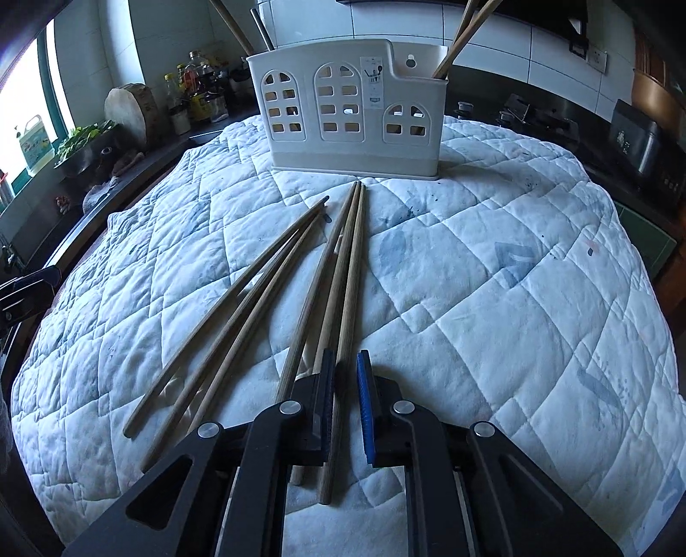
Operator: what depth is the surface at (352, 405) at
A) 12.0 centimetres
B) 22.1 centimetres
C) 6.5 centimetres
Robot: A
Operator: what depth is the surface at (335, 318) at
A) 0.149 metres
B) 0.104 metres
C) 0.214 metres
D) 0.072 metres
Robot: A
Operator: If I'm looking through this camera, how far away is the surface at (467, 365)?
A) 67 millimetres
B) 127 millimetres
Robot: B
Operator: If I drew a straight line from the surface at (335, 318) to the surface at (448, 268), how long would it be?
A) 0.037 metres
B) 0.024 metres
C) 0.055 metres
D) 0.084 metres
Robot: D
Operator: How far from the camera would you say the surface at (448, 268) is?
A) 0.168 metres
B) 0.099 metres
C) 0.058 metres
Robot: A
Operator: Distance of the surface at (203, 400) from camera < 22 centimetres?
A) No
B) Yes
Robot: B
